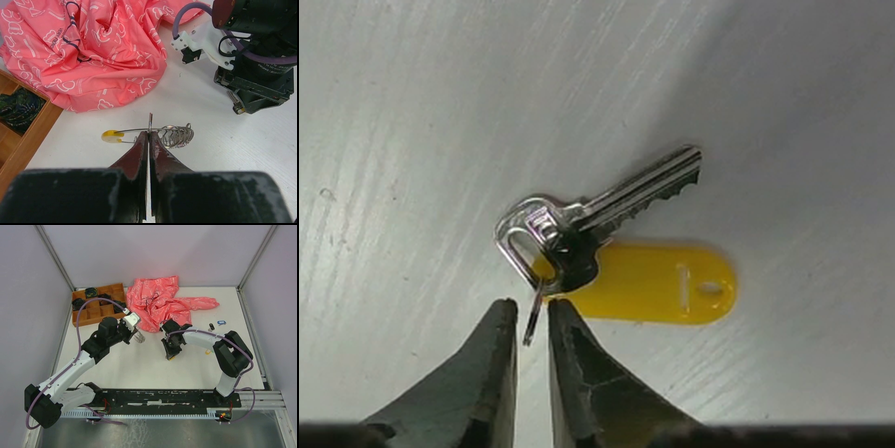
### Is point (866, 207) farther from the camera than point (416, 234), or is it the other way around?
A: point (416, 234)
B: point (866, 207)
A

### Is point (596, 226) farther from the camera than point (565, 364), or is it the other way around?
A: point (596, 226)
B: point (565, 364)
A

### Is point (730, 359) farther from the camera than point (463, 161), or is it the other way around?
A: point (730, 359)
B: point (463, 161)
A

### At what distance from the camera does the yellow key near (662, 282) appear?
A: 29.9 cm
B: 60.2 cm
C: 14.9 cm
C

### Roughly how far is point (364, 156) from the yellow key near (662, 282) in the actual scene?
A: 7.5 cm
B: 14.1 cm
A

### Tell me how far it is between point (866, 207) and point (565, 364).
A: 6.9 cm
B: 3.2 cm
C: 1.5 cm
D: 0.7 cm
A

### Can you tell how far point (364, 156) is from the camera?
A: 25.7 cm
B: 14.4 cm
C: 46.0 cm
B

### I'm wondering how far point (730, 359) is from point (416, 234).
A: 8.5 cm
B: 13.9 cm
A

